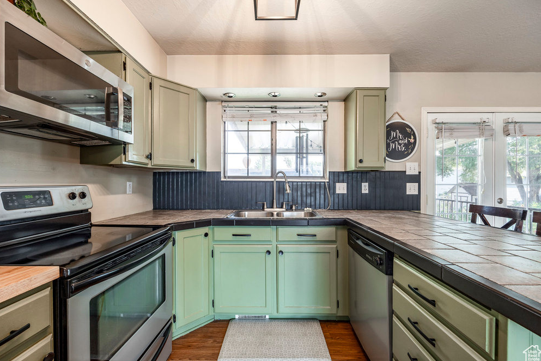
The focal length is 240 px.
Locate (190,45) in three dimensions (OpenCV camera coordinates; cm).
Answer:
(-70, -118, 210)

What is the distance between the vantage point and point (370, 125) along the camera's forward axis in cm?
228

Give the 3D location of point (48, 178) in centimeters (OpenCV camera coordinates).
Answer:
(-128, -1, 136)

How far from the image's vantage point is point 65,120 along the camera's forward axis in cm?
103

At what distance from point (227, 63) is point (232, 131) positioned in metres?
0.69

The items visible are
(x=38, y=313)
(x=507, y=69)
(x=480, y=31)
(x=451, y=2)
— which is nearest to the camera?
(x=38, y=313)

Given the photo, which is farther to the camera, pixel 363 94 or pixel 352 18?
pixel 363 94

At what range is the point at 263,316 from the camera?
77.4 inches

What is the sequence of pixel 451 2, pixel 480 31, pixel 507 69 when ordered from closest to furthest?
pixel 451 2
pixel 480 31
pixel 507 69

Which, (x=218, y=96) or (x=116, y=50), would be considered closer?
(x=116, y=50)

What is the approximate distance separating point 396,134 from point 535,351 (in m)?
2.26

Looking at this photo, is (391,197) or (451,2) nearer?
(451,2)

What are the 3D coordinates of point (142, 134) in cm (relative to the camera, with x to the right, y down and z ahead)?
(-100, -36, 184)

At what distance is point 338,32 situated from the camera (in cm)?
191

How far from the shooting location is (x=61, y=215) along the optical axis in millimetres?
1297

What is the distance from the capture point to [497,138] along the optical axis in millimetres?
2595

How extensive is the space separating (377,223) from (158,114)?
1932 millimetres

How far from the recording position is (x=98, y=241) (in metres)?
1.14

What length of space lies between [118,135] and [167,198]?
4.05 ft

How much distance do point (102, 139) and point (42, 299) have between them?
3.11ft

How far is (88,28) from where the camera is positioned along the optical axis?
1.38 m

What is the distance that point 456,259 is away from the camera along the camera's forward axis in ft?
2.87

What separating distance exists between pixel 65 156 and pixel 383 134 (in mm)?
2503
